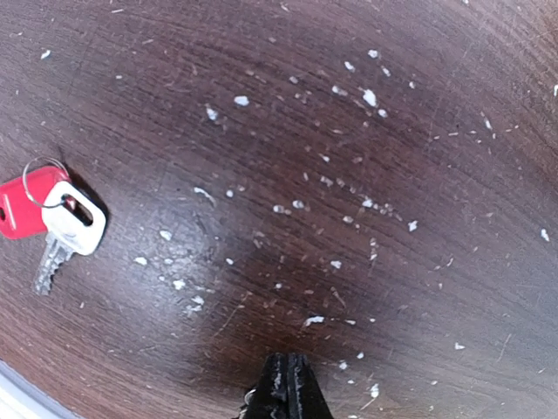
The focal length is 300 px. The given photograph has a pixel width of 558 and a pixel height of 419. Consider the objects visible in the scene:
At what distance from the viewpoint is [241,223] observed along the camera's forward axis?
0.090m

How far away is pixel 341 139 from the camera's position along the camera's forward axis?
0.088 m

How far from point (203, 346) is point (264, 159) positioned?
0.069 meters

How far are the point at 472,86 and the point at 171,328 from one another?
5.53 inches

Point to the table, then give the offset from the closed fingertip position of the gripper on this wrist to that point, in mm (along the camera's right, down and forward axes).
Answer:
[366,131], offset (25, -78, -4)

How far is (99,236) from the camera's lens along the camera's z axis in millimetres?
87

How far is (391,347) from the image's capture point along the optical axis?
3.93 inches

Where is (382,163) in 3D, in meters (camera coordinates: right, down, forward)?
(0.032, -0.014, 0.090)

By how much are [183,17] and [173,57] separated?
1.5 cm

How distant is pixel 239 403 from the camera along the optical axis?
0.100m

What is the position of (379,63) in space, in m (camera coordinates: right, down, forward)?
(0.032, -0.047, 0.085)

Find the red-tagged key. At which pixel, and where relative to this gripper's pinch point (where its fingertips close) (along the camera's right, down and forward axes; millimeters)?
(52,223), offset (-83, -49, -9)

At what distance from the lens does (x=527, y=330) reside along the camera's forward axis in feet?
0.345

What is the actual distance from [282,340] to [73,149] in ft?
0.325

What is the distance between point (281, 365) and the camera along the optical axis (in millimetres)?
89

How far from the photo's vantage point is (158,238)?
8.9cm
